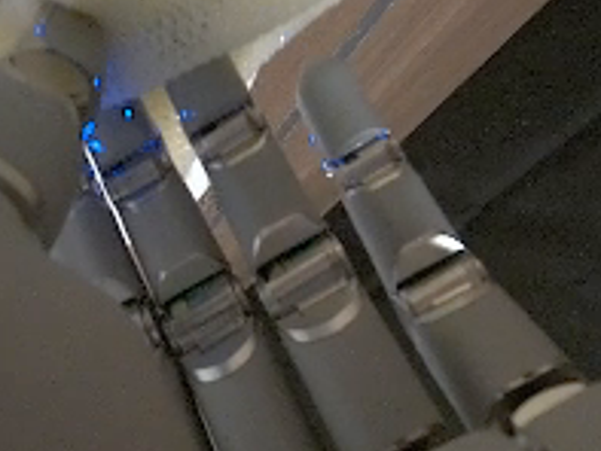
<question>From the camera's point of view, which is nearer: point x=212, y=333 or point x=160, y=105?</question>
<answer>point x=212, y=333</answer>
<question>Give the depth of point x=294, y=272 relative to the camera. Give it in m.</question>
<answer>about 0.101 m</answer>
<question>Point x=135, y=68 — depth? Give it in m.</question>
<answer>about 0.119 m</answer>
<question>How far does point x=440, y=303 lie from the point of view of this shot? Give it in m.</question>
<answer>about 0.099 m</answer>
<question>Give me the direct distance from point x=160, y=287 to point x=440, y=303. Give it in m.</question>
<answer>about 0.043 m</answer>
<question>For this image, is point x=160, y=287 less than 0.05 m away from the camera? Answer yes or no.</question>
<answer>no</answer>
